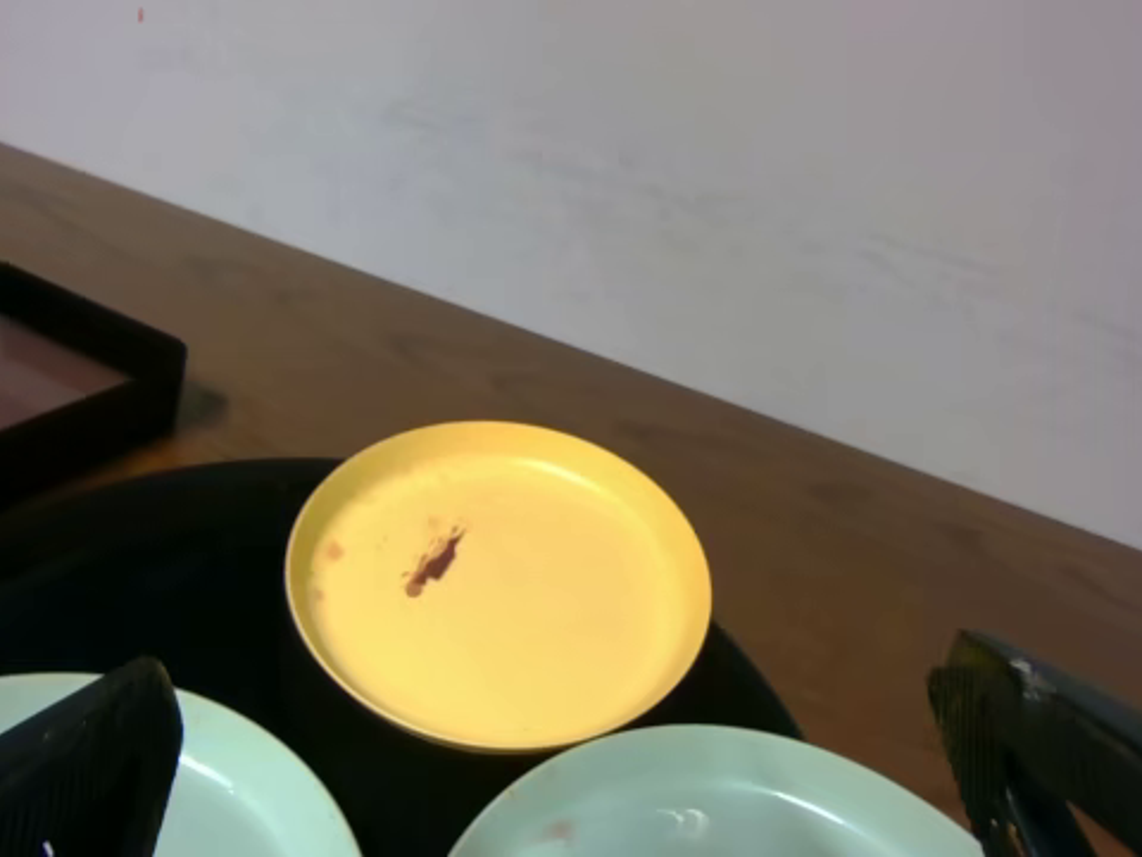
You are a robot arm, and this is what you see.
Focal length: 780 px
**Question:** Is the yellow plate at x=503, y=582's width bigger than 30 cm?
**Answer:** No.

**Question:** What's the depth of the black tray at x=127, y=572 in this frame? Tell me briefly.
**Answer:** Approximately 32.7 cm.

